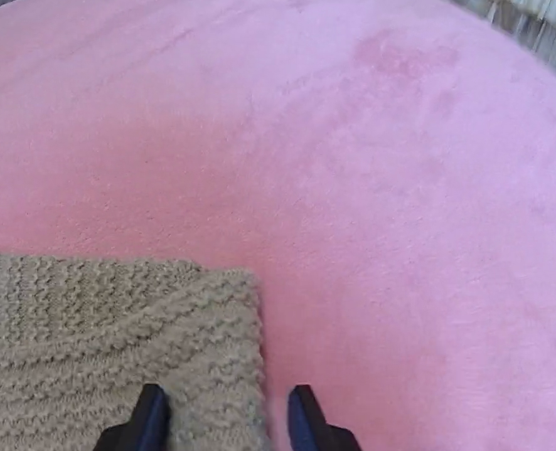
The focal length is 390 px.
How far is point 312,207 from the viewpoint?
0.163 m

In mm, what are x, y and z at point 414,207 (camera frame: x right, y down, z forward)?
(60, -10, 163)

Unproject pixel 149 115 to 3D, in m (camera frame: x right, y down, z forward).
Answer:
(-0.076, -0.070, 0.222)

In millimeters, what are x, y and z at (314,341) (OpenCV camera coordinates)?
(12, 38, 123)

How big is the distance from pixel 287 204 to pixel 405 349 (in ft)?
0.252

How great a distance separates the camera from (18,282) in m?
0.125

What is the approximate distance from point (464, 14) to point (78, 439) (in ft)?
1.735

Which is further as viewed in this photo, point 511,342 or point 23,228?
point 23,228

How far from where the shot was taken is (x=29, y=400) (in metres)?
0.098

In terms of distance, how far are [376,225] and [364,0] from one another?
0.356m

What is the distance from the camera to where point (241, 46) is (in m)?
0.288

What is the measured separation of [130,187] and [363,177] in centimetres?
11.0

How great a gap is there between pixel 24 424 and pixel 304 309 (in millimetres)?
104

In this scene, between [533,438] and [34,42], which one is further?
[34,42]

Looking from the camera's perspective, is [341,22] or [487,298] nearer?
[487,298]

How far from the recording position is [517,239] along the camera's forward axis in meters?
0.153

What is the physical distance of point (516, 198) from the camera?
0.557 feet

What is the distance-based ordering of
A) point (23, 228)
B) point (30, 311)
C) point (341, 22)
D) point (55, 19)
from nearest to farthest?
point (30, 311), point (23, 228), point (341, 22), point (55, 19)

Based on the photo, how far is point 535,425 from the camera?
0.099 m

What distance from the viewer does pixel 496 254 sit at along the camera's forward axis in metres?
0.147

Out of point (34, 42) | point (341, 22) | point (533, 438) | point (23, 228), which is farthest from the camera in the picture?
point (34, 42)

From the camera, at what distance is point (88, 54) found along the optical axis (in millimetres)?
320

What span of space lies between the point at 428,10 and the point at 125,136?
374 mm
